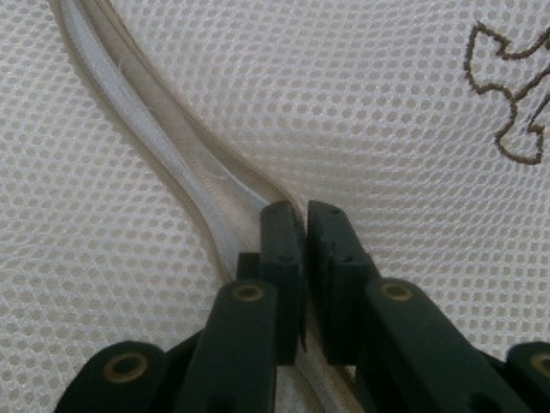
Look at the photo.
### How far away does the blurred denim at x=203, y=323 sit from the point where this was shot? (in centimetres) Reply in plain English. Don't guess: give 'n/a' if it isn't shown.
n/a

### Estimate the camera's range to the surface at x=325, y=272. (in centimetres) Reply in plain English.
Maybe 7.8cm.

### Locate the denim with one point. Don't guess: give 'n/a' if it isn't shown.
n/a

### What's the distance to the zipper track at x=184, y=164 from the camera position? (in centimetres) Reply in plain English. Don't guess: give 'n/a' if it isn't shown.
It's roughly 10.2cm from the lens.

